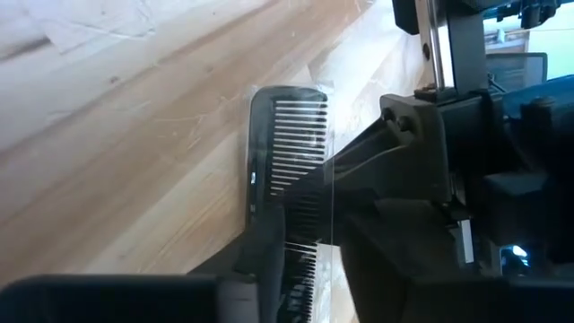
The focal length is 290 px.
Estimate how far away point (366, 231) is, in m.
0.079
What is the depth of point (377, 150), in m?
0.116
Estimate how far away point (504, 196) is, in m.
0.090
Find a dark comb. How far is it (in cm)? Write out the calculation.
Position in the image: (290, 170)
Endpoints: (248, 204), (330, 204)
Size in the image = 330 - 248 = 82 px
Physical size: about 3.1 cm
Depth = focal length * physical size / size in the image = 290 * 3.1 / 82 = 11.0 cm
